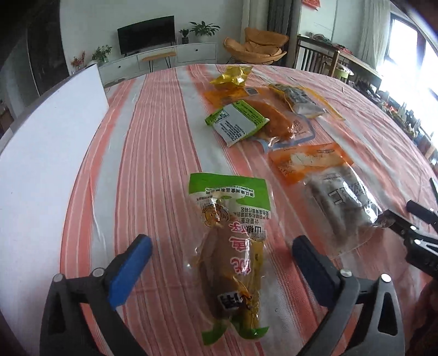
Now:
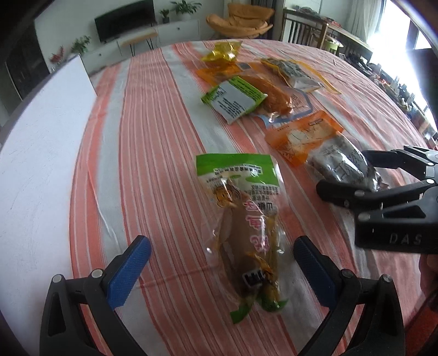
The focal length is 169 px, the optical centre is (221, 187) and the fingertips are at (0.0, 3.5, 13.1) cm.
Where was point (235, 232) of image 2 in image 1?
[217, 251]
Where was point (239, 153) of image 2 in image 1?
[234, 175]
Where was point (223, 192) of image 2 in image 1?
[211, 212]
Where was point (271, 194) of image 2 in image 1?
[261, 217]
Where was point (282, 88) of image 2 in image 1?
[286, 113]
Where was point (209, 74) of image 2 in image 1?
[217, 97]
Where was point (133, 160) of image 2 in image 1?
[132, 172]
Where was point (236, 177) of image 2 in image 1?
[227, 197]
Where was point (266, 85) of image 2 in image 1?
[269, 110]
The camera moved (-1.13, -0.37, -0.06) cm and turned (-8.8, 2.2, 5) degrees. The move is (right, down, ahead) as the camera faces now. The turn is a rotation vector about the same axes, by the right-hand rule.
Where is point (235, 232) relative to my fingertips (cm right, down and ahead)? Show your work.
In image 1: (217, 251)
Lens distortion: small
Corrected for the turn = (217, 251) rotated by (8.8, -2.2, -5) degrees = (215, 223)
Disparity in x = 215 - 235 = -20 px
Pixels from centre = 215 - 221 = -6 px
Depth = (focal length * move right - pixels from centre * move ahead) / disparity = (169 * (-1.13) - (-6) * (-0.06)) / (-20) = (-190.97 - 0.36) / (-20) = -191.33 / (-20) = 9.6 cm
Right of the camera = (x - centre x) * depth / focal length = (235 - 221) * 9.6 / 169 = 0.8 cm
Down from the camera = (y - centre y) * depth / focal length = (232 - 187) * 9.6 / 169 = 2.6 cm
From the fingertips = (right, down, depth) - fingertips = (0.8, 2.6, 9.6) - (0.0, 3.5, 13.1) = (0.8, -0.9, -3.5) cm
Between the fingers? maybe
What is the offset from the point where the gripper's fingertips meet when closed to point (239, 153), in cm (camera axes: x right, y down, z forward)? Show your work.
In image 1: (234, 175)
Lens distortion: small
Corrected for the turn = (234, 175) rotated by (8.8, -2.2, -5) degrees = (225, 148)
Disparity in x = 225 - 239 = -14 px
Pixels from centre = 225 - 221 = 4 px
Depth = (focal length * move right - pixels from centre * move ahead) / disparity = (169 * (-1.13) - 4 * (-0.06)) / (-14) = (-190.97 - (-0.24)) / (-14) = -190.73 / (-14) = 13.6 cm
Right of the camera = (x - centre x) * depth / focal length = (239 - 221) * 13.6 / 169 = 1.4 cm
Down from the camera = (y - centre y) * depth / focal length = (153 - 187) * 13.6 / 169 = -2.7 cm
From the fingertips = (right, down, depth) - fingertips = (1.4, -2.7, 13.6) - (0.0, 3.5, 13.1) = (1.4, -6.2, 0.5) cm
Between the fingers? no
